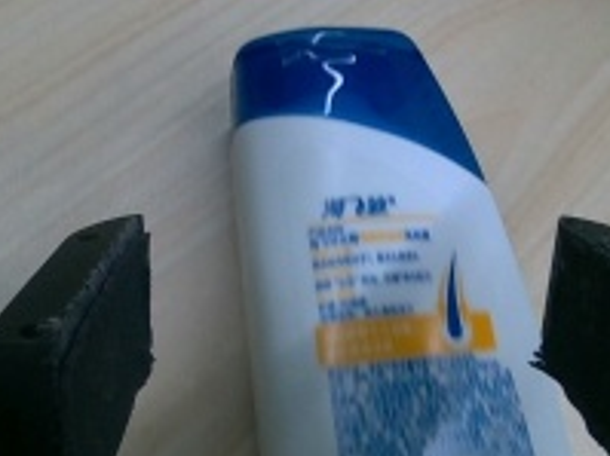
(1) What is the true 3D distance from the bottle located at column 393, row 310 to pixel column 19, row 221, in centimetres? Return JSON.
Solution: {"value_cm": 9.0}
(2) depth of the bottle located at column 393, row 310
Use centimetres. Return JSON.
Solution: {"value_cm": 12.1}
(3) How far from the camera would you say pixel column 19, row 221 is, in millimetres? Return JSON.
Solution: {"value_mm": 153}
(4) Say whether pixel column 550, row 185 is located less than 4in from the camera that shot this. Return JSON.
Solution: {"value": false}
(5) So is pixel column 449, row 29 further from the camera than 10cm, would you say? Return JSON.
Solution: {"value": true}
